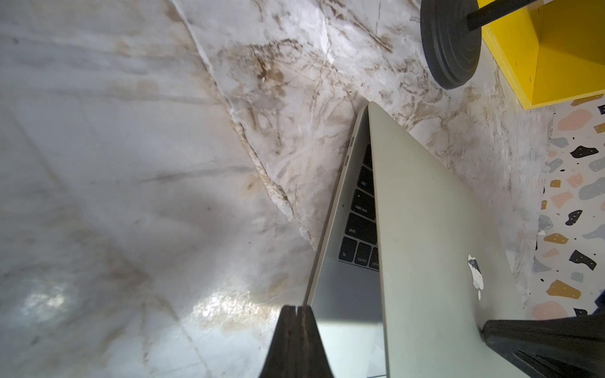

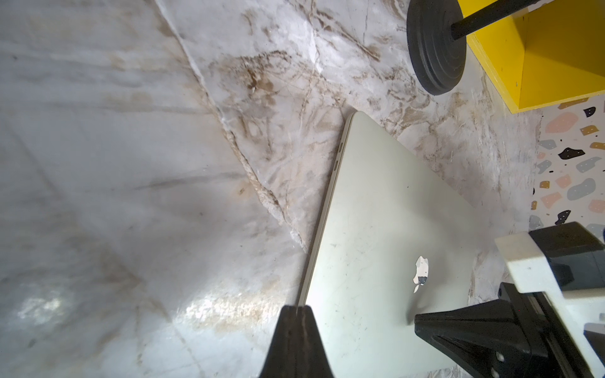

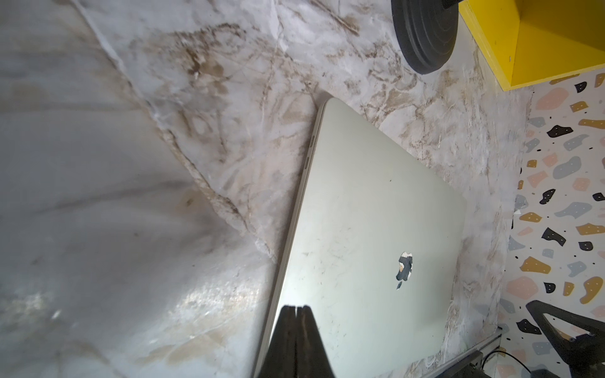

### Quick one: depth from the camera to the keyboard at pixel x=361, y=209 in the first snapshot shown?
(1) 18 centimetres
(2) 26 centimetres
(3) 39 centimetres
1

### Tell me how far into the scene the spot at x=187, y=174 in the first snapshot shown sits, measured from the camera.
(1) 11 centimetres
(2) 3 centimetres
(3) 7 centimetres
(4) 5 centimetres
1

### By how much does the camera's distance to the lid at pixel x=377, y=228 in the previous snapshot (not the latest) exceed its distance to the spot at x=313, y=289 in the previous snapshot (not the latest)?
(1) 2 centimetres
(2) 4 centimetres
2

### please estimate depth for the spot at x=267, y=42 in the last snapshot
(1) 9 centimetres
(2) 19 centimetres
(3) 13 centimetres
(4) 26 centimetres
3

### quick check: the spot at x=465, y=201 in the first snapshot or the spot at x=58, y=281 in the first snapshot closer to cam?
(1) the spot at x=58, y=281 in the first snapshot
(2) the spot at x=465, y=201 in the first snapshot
1

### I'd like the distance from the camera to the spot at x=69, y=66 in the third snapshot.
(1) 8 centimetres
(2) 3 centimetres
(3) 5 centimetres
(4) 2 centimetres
1

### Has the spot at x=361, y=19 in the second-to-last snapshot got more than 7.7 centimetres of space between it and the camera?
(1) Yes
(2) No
1

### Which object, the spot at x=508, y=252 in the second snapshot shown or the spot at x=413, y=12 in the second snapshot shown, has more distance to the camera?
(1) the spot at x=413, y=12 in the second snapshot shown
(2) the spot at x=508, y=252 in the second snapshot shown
1

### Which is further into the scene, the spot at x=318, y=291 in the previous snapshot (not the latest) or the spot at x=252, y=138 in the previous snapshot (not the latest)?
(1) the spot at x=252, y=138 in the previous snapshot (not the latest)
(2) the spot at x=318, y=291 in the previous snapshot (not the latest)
2

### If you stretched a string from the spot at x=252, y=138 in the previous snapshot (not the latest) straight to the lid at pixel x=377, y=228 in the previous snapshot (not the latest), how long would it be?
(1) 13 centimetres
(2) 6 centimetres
1

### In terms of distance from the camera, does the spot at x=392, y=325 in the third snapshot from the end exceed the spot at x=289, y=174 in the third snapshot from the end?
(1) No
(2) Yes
1

